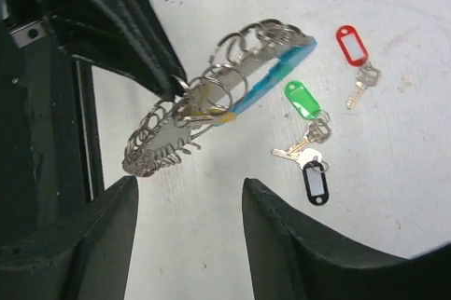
In this image, should the gripper shift left or right to widen the gap between itself and the green-tagged key at column 297, row 94?
Answer:
left
the spot where the red-tagged key at column 349, row 39 is: what camera-relative move (left/right, up/down, forward/back) gets the green-tagged key at column 297, row 94 there?
Answer:
58 mm right; 61 mm up; 2 mm back
